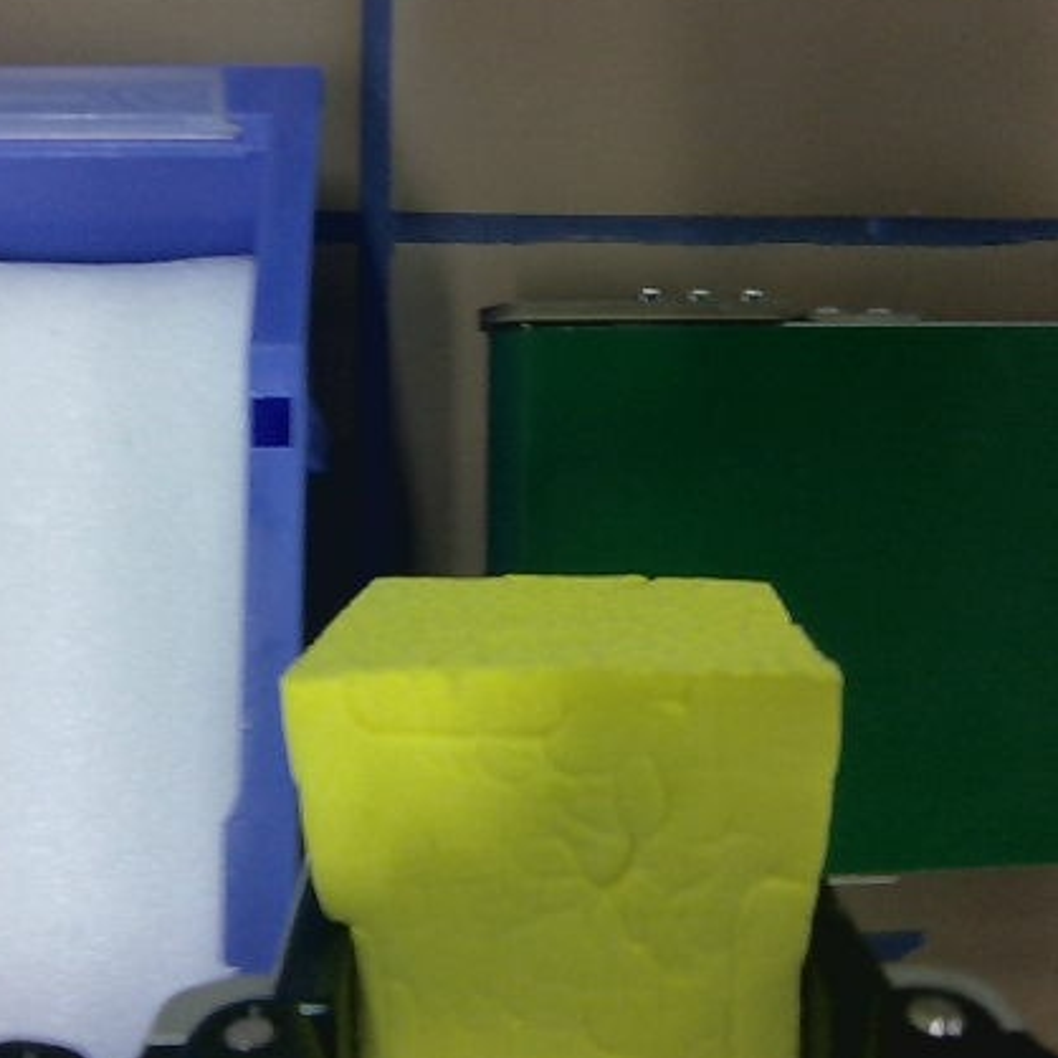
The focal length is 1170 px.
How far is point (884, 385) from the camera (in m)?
0.313
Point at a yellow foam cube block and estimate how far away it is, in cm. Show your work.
Position in the image: (565, 778)
Edges: (307, 836), (826, 836)
Apparent size = 826 - 307 = 519 px
Real size: about 5.3 cm
Depth = focal length * real size / apparent size = 1170 * 5.3 / 519 = 11.9 cm
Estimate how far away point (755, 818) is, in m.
0.119
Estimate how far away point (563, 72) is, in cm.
37.1
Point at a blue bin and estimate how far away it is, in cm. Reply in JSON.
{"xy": [105, 165], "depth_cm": 30.2}
